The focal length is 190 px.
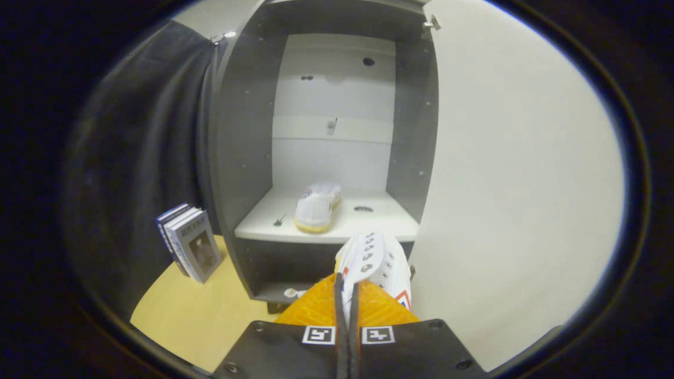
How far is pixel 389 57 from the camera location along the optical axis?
44.2 cm

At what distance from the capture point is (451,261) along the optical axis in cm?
22.7

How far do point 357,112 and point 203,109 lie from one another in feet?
2.275

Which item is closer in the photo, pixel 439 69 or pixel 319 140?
pixel 439 69

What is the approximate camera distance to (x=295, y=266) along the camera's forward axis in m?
0.453

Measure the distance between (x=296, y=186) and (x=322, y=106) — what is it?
274 millimetres

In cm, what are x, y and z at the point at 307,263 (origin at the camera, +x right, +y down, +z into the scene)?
(-8.0, 22.3, 46.8)

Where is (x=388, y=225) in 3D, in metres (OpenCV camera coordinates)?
(0.094, 0.076, 0.339)

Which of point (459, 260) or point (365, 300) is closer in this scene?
point (365, 300)

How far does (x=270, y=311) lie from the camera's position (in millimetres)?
388

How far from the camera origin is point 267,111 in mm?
430

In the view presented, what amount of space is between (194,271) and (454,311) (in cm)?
67.4

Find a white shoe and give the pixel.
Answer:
(376, 262)

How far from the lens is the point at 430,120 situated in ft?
1.007

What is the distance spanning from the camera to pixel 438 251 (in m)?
0.265

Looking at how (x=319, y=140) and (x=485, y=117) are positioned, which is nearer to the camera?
(x=485, y=117)

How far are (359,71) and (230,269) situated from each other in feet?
2.787

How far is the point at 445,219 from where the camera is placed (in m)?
0.259
